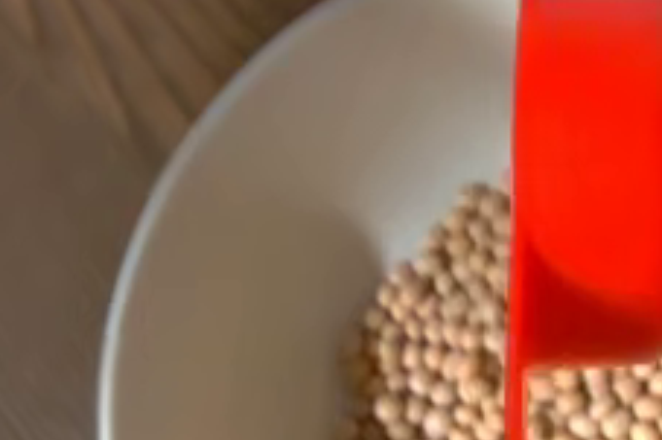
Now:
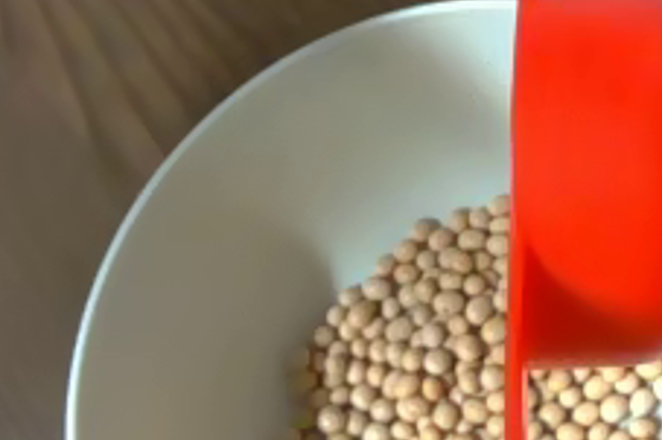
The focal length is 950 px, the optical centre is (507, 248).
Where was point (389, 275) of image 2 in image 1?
[440, 247]
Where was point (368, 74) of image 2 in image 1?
[397, 30]
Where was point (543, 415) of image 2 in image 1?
[616, 388]
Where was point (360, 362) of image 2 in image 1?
[415, 344]
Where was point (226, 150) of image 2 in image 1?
[250, 126]
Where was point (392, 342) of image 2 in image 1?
[448, 320]
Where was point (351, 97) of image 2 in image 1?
[380, 57]
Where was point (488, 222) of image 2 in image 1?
hidden
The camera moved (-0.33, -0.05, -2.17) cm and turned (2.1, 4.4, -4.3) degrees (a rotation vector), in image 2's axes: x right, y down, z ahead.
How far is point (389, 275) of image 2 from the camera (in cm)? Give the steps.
Match in image 1: (440, 247)
Lens distortion: small
With the camera's turn undone = (440, 247) rotated by (-2.1, -4.4, 4.3) degrees = (365, 274)
Disparity in x = 365 - 389 = -24 px
Pixels from centre = 365 - 507 = -142 px
Depth = (focal length · move right - pixels from centre · move ahead) / disparity = (950 · (-0.33) - (-142) · (-2.17)) / (-24) = (-313.5 - 308.14) / (-24) = -621.64 / (-24) = 25.9 cm
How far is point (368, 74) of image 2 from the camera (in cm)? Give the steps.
Match in image 1: (397, 30)
Lens distortion: small
With the camera's turn undone = (397, 30) rotated by (-2.1, -4.4, 4.3) degrees = (339, 54)
Disparity in x = 339 - 368 = -29 px
Pixels from centre = 339 - 507 = -168 px
Depth = (focal length · move right - pixels from centre · move ahead) / disparity = (950 · (-0.33) - (-168) · (-2.17)) / (-29) = (-313.5 - 364.56) / (-29) = -678.06 / (-29) = 23.4 cm
